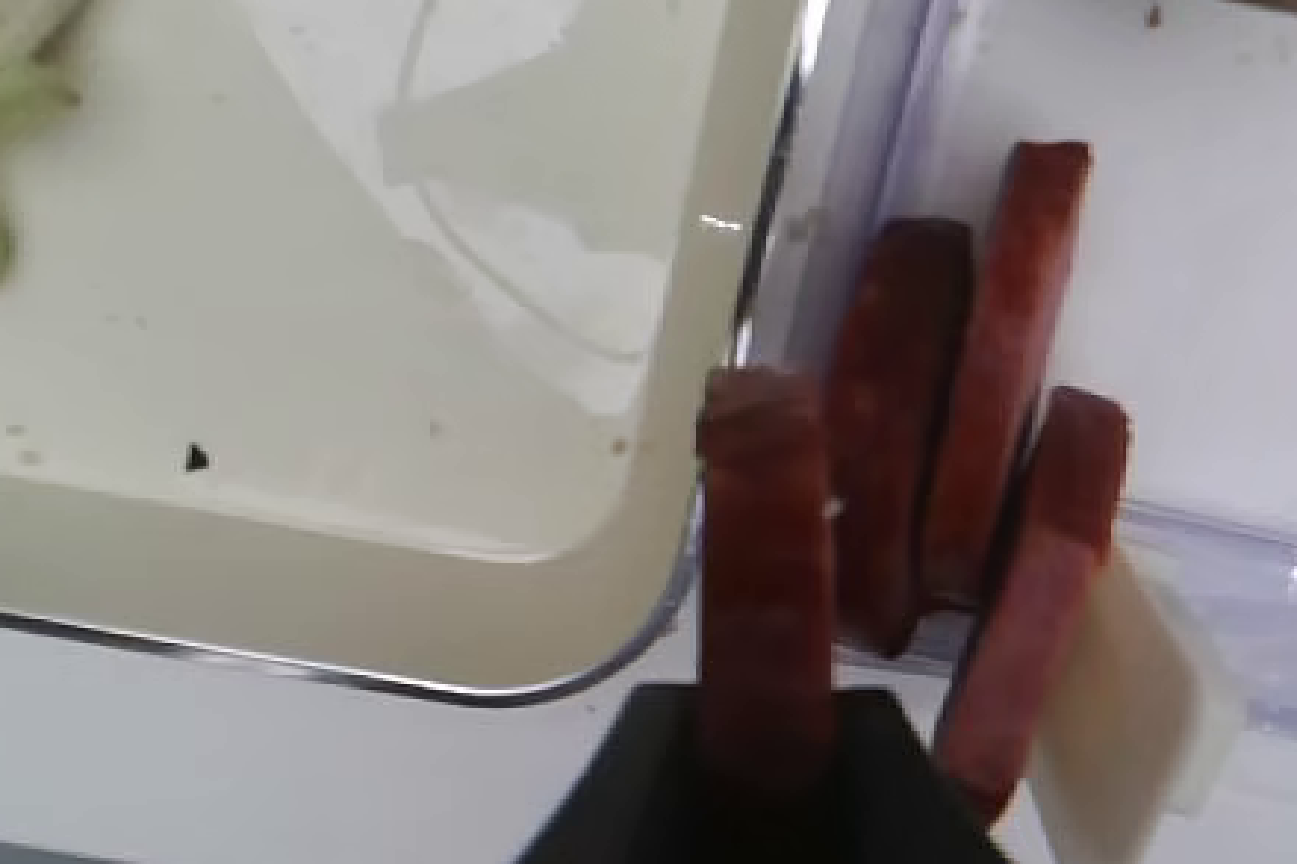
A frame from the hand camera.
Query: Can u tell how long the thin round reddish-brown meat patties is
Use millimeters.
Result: 34 millimetres.
